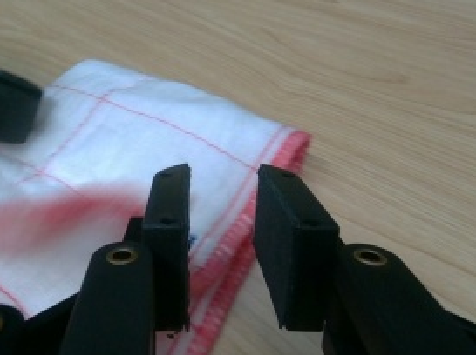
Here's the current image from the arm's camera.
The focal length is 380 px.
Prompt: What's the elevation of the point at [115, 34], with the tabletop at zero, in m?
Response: 0.000 m

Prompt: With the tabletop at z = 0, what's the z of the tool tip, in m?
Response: 0.050 m

